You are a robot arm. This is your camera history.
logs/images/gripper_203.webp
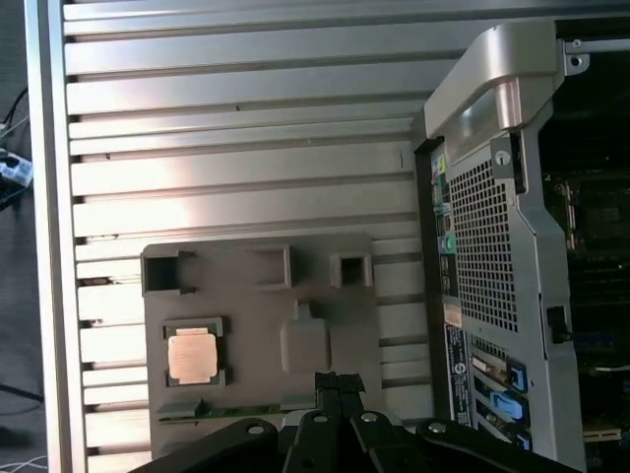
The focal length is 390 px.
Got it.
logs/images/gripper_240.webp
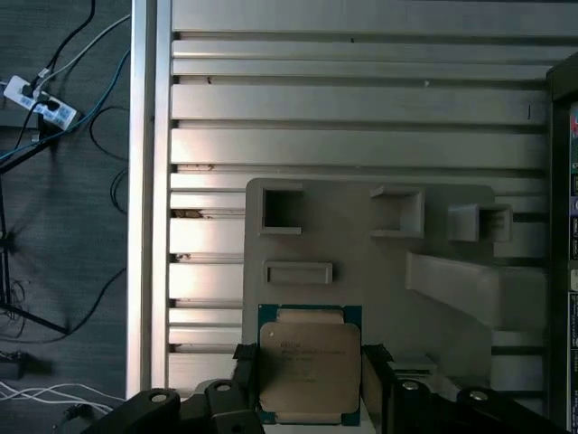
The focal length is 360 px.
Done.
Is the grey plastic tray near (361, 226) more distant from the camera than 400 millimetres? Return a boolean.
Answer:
false
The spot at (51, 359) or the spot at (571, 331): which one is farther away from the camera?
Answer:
The spot at (51, 359) sits farther back.
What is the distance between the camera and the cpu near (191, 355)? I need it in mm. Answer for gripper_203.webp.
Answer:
Depth: 347 millimetres.
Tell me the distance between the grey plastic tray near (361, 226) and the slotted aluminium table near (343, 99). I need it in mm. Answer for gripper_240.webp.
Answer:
113 millimetres or so.
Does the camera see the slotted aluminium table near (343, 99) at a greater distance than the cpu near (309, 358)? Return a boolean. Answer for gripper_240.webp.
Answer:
true
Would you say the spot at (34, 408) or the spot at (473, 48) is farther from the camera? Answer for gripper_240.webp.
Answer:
The more distant is the spot at (34, 408).
